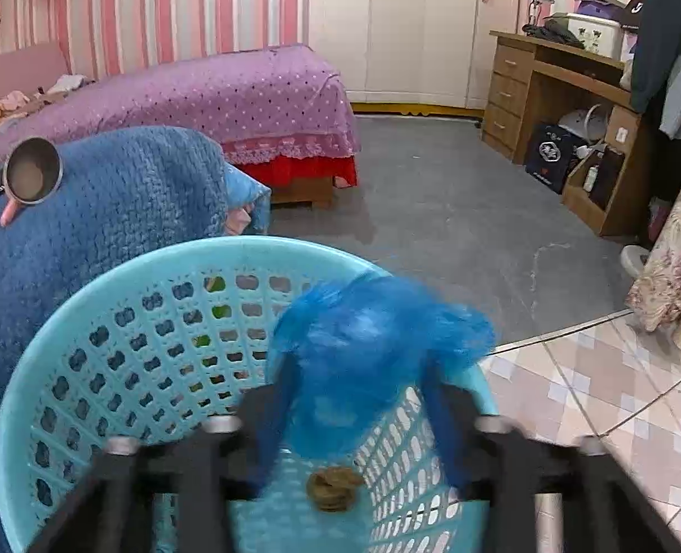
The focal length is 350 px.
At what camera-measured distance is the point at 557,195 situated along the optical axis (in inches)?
55.69

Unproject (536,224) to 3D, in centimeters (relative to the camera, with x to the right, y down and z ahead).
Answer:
(76.7, -20.1, 119.9)

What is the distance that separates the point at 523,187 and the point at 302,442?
65.81 inches

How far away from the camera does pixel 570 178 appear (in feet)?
4.26

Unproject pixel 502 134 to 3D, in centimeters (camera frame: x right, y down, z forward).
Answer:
(93.6, -82.7, 174.8)

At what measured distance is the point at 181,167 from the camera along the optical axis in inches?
15.52

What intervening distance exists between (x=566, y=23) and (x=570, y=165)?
36.11 inches

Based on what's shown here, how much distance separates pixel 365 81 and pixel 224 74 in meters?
1.46

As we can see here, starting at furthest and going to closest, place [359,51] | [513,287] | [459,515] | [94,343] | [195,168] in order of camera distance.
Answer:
[359,51], [513,287], [195,168], [94,343], [459,515]

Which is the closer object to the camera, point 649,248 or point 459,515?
point 459,515

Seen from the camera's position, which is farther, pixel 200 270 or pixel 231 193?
pixel 231 193

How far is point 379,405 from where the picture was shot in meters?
0.11

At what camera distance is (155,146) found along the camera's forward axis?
380mm

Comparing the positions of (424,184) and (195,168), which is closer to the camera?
(195,168)

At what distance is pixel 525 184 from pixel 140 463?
1783 mm

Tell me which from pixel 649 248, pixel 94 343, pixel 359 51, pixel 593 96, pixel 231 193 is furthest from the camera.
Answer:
pixel 359 51

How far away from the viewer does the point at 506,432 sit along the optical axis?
7.3cm

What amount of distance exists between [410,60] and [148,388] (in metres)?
2.50

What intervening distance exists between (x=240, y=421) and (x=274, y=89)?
39.22 inches

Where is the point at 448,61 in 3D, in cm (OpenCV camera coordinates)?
(76.2, -154.7, 206.4)

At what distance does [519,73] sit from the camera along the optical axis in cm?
144.3

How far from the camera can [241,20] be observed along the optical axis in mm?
2140

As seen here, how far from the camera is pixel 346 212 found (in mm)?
1223
